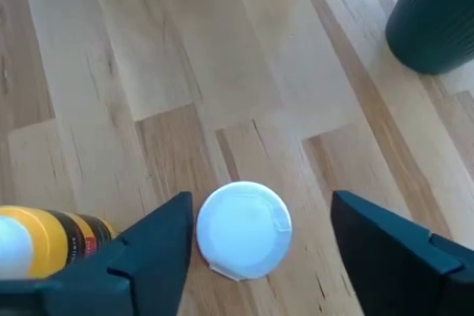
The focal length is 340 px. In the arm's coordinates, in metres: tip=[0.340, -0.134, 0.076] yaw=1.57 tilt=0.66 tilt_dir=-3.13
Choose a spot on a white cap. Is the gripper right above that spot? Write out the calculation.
White cap: pixel (244, 228)
Going straight down, the gripper lands at: (269, 202)
Offset right in the image ≈ -0.008 m
Offset up in the image ≈ -0.009 m
Image right, in the arm's axes = (cos(yaw), sin(yaw)) = (cos(1.57), sin(1.57)) = (0.001, 1.000)
Image up, in the arm's axes = (-sin(yaw), cos(yaw)) = (-1.000, 0.001)
Move = offset right · image right + offset up · image up = -0.008 · (0.001, 1.000) + (-0.009) · (-1.000, 0.001) = (0.009, -0.008) m
New position = tip + move = (0.340, -0.134) + (0.009, -0.008) = (0.349, -0.142) m
Length of the move = √(0.009² + (-0.008)²) = 0.012 m
Lined up (within 0.02 m)? 0.012 < 0.02, so yes
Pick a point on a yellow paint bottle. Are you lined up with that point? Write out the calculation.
Yellow paint bottle: pixel (67, 234)
Going straight down, the gripper lands at: (269, 202)
Offset right in the image ≈ -0.076 m
Offset up in the image ≈ -0.009 m
Image right, in the arm's axes = (cos(yaw), sin(yaw)) = (cos(1.57), sin(1.57)) = (0.001, 1.000)
Image up, in the arm's axes = (-sin(yaw), cos(yaw)) = (-1.000, 0.001)
Move = offset right · image right + offset up · image up = -0.076 · (0.001, 1.000) + (-0.009) · (-1.000, 0.001) = (0.009, -0.076) m
New position = tip + move = (0.340, -0.134) + (0.009, -0.076) = (0.349, -0.210) m
Length of the move = √(0.009² + (-0.076)²) = 0.077 m
Lined up (within 0.02 m)? 0.077 ≥ 0.02, so no
